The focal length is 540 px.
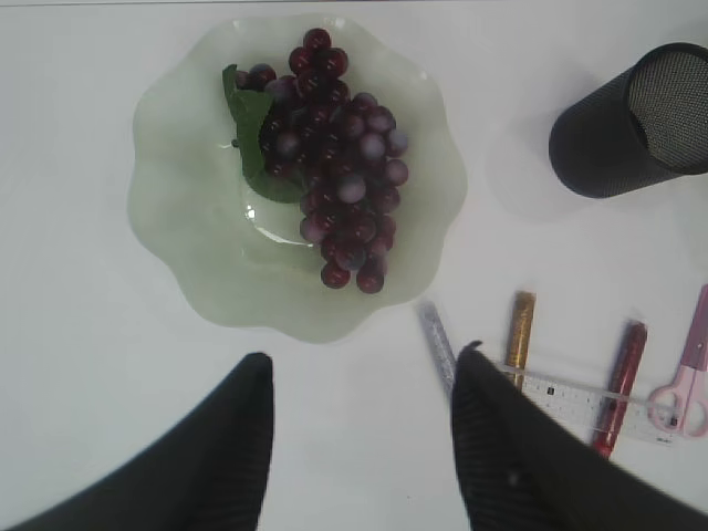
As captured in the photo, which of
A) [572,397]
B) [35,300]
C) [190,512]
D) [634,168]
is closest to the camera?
[190,512]

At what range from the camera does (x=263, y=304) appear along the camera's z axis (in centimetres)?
35.3

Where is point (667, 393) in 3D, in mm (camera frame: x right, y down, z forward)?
(242, 112, 424)

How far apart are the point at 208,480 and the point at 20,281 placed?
37.6 cm

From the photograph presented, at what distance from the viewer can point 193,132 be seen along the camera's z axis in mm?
371

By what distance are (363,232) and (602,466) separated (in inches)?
10.14

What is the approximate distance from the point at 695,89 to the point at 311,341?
11.97 inches

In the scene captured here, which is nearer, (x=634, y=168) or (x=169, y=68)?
(x=634, y=168)

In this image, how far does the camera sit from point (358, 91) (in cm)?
37.6

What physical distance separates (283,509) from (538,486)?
35.8 cm

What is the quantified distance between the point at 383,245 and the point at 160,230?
0.143 m

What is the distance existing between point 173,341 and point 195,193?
0.107 meters

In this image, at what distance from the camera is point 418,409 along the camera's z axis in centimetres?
40.2

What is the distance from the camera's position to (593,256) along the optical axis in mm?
428

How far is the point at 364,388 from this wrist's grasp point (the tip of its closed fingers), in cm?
28.8

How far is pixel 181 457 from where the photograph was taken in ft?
0.255

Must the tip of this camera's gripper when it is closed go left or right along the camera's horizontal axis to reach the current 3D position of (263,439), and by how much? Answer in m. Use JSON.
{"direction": "left", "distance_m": 0.020}

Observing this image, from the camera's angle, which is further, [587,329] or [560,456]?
[587,329]

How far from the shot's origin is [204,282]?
0.348 m

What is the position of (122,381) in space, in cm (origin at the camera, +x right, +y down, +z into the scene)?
(-16.2, 9.3, 38.4)

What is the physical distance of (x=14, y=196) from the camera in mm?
387

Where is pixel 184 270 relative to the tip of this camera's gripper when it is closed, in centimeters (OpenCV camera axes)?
(-10.9, -1.7, 22.2)

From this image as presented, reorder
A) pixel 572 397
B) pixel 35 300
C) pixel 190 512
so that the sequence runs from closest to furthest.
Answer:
pixel 190 512, pixel 35 300, pixel 572 397

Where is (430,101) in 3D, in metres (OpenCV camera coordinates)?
(0.051, -0.098, 0.364)

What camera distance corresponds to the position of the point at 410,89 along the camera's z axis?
1.201ft

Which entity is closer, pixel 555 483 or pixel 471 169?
pixel 555 483

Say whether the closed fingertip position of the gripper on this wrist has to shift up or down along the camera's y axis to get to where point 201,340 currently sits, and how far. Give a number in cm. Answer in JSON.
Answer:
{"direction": "down", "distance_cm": 3.5}
